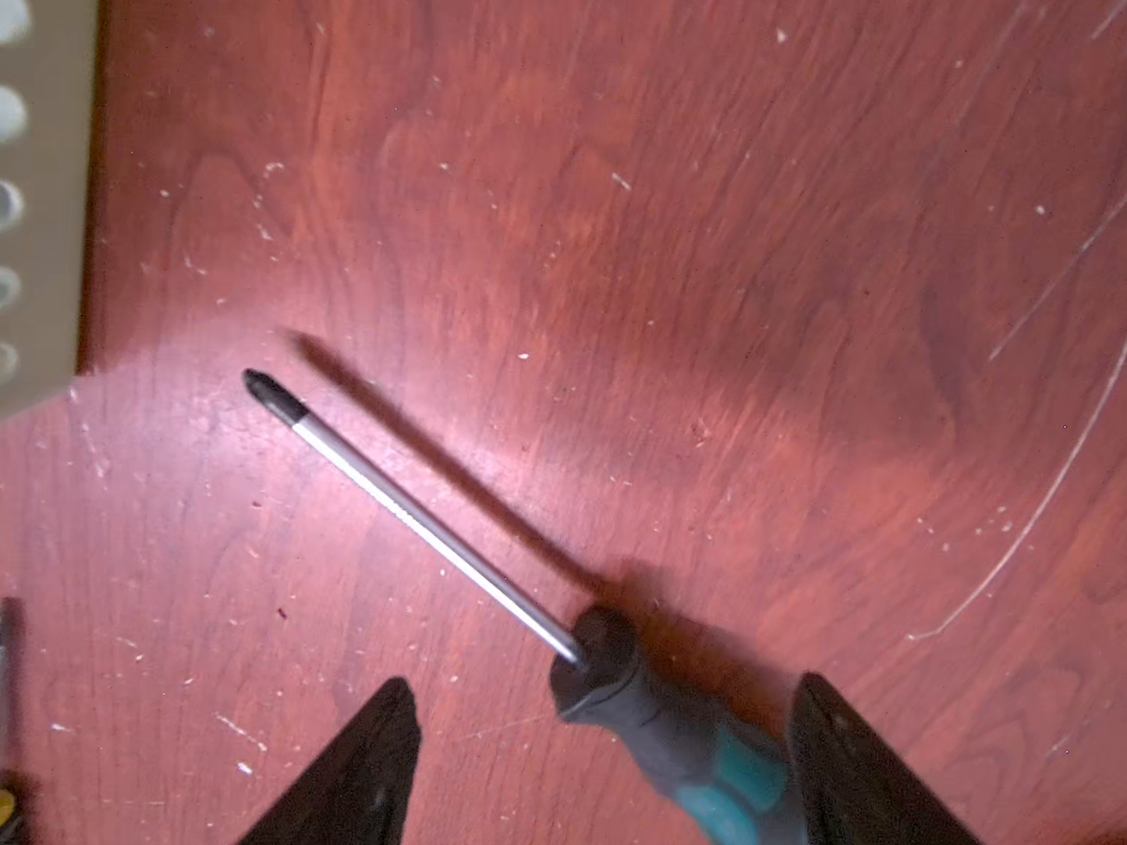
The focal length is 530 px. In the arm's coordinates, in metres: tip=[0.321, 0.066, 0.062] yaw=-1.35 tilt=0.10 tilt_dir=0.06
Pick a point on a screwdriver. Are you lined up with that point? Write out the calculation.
Screwdriver: at (713, 763)
Spot straight below the gripper: (600, 539)
Gap right in the picture ≈ 0.031 m
Gap up in the picture ≈ -0.054 m
Picture right, in the arm's axes = (cos(yaw), sin(yaw)) = (cos(-1.35), sin(-1.35)) = (0.219, -0.976)
Picture up, in the arm's axes = (-sin(yaw), cos(yaw)) = (0.976, 0.219)
Move = gap right · picture right + gap up · picture up = 0.031 · (0.219, -0.976) + (-0.054) · (0.976, 0.219) = (-0.046, -0.042) m
New position = tip + move = (0.321, 0.066) + (-0.046, -0.042) = (0.275, 0.024) m
Length of the move = √((-0.046)² + (-0.042)²) = 0.062 m
Lined up (within 0.02 m)? 0.062 ≥ 0.02, so no
